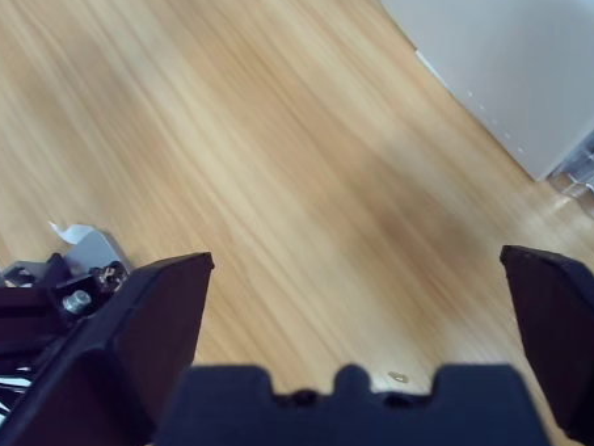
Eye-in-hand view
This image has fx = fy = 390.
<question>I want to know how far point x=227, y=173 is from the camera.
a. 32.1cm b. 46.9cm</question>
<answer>a</answer>
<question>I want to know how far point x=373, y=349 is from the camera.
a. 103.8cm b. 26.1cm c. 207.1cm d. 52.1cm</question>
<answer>b</answer>
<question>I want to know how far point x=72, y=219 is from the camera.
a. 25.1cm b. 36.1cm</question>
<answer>b</answer>
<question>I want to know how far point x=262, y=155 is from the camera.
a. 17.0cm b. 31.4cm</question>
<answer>b</answer>
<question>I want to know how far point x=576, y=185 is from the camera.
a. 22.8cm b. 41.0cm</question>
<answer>a</answer>
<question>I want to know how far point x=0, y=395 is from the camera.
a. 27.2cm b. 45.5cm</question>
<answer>a</answer>
